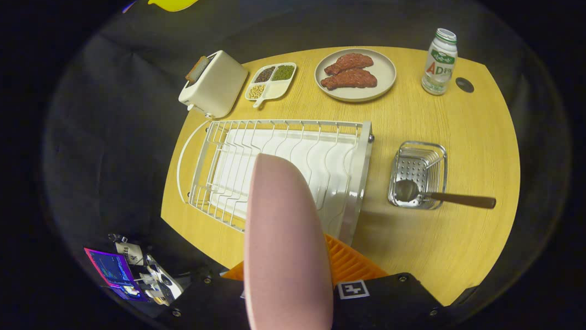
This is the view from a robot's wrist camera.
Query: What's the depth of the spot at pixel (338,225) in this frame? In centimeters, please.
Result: 29.5 cm
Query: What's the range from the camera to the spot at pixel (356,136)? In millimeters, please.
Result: 324 mm
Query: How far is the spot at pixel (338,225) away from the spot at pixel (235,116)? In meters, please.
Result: 0.458 m
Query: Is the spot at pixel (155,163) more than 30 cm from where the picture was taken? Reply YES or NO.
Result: YES
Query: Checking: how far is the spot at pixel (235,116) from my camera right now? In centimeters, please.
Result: 52.9 cm
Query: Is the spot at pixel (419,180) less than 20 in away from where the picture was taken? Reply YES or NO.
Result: YES
